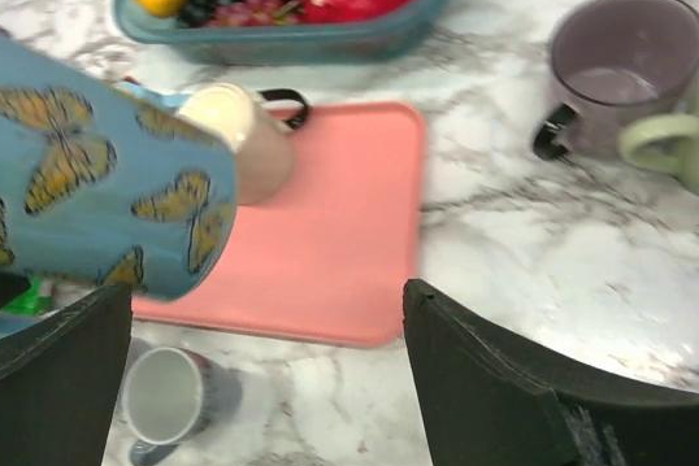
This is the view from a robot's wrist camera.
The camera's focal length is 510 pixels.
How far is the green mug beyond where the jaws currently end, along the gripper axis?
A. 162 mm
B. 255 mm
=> A. 162 mm
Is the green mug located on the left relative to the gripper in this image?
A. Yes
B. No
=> B. No
